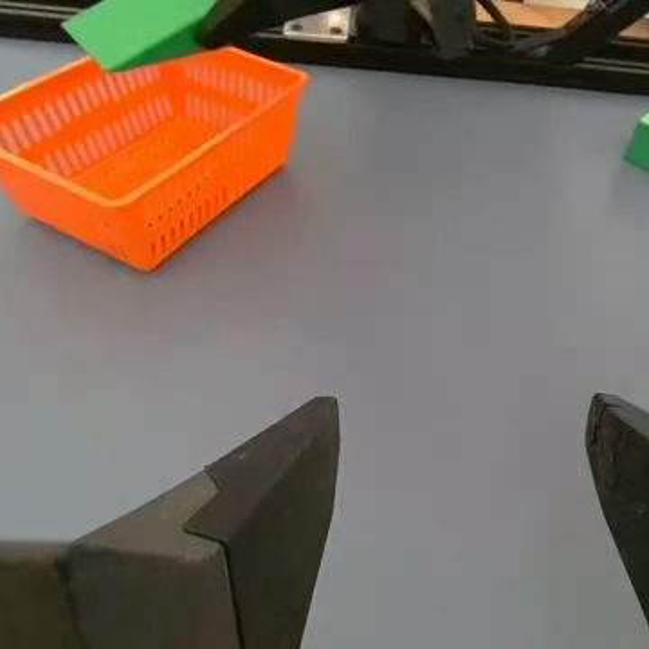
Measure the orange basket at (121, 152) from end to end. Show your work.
True size ≈ 15.1 cm
Opposite edges: (26, 214), (231, 49)
Size in the image = √((231 − 26)² + (214 − 49)²) = 263 px
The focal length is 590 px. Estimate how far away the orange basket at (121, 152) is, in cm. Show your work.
Depth = focal length × true size ÷ size in the image = 590 × 15.1 ÷ 263 = 33.9 cm
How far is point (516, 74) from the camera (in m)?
0.478
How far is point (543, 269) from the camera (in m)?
0.338
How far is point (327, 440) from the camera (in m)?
0.096
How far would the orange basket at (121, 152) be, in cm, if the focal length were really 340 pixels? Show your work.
Depth = focal length × true size ÷ size in the image = 340 × 15.1 ÷ 263 = 19.5 cm
